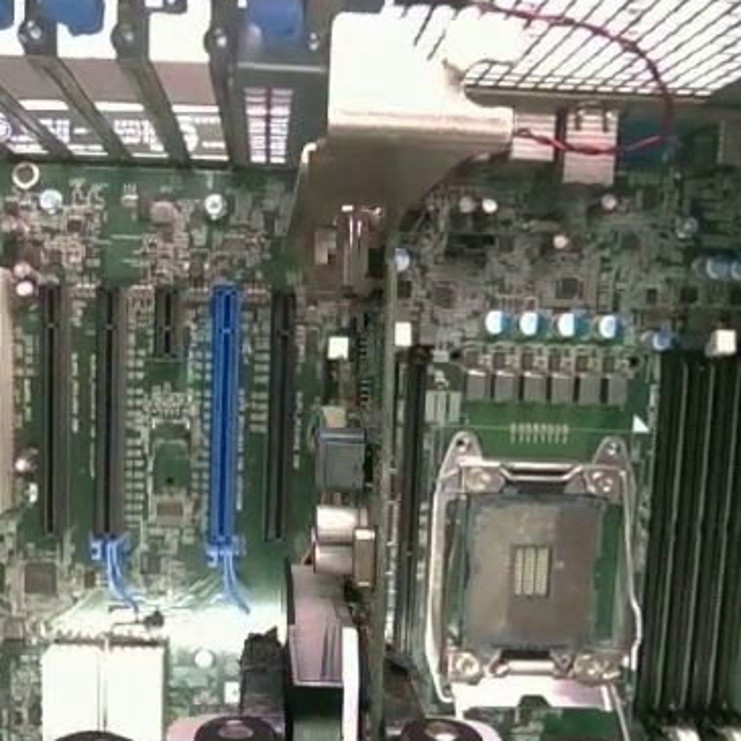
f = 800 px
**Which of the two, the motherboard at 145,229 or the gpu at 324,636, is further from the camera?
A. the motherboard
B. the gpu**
A

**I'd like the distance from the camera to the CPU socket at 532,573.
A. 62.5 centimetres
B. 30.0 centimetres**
B

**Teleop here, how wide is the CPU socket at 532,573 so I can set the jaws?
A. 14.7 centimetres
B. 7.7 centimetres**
B

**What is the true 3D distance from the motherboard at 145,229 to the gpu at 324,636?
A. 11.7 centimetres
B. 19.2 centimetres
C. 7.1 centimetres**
B

